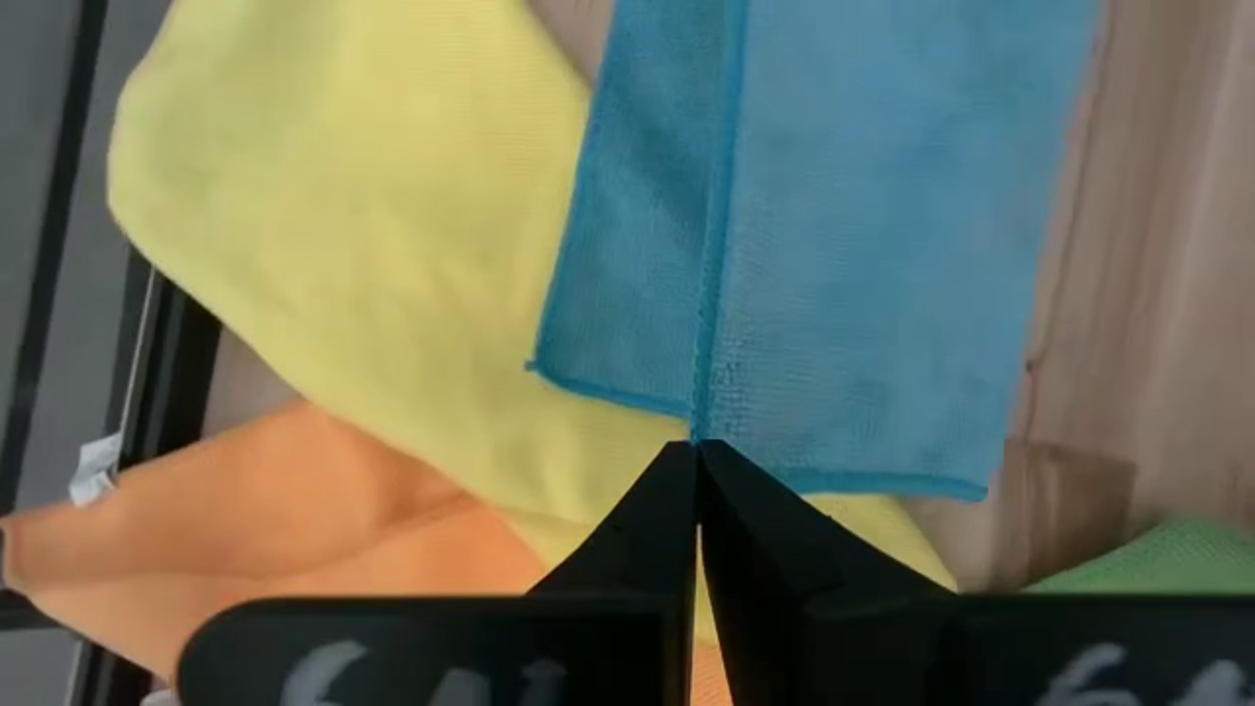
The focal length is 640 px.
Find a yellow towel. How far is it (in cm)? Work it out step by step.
Location: (346, 134)
Edges: (288, 379), (565, 66)
Apparent span = sqrt((565 - 288)^2 + (379 - 66)^2) = 418 px
Physical span: about 16.2 cm
Distance = focal length * physical span / apparent span = 640 * 16.2 / 418 = 24.8 cm
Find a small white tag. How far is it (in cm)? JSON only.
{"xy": [93, 487], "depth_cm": 26.7}
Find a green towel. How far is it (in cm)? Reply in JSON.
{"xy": [1191, 557], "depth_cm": 18.5}
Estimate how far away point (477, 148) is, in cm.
25.6
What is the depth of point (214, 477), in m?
0.266
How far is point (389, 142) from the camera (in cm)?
26.1
